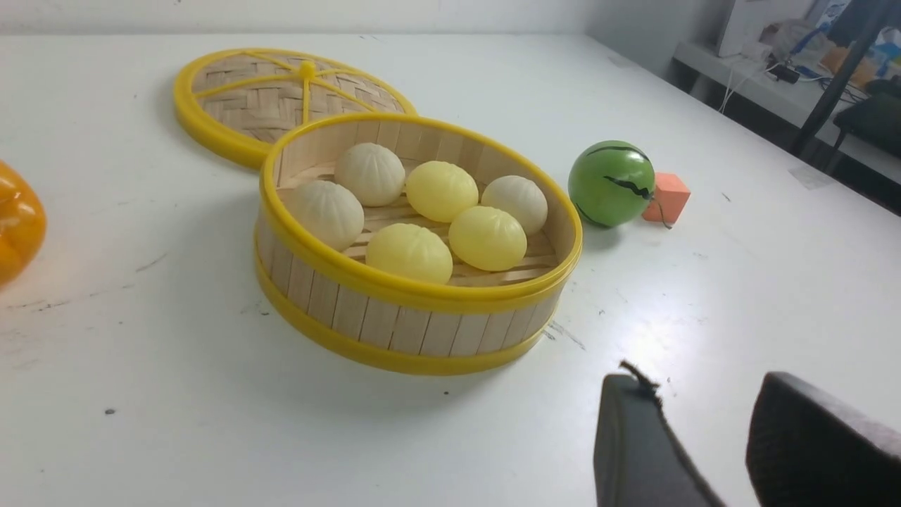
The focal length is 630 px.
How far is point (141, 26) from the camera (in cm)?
66.3
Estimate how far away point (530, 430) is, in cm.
37.4
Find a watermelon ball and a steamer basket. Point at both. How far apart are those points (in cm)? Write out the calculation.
Watermelon ball: pixel (611, 174), depth ~ 54.2 cm
Steamer basket: pixel (408, 326), depth ~ 36.3 cm
Difference across the image ~ 19.4 cm
Depth difference = 54.2 - 36.3 = 17.9 cm
Distance = sqrt(difference across the image**2 + depth difference**2) = sqrt(19.4**2 + 17.9**2) = 26.4 cm
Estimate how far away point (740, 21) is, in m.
1.39
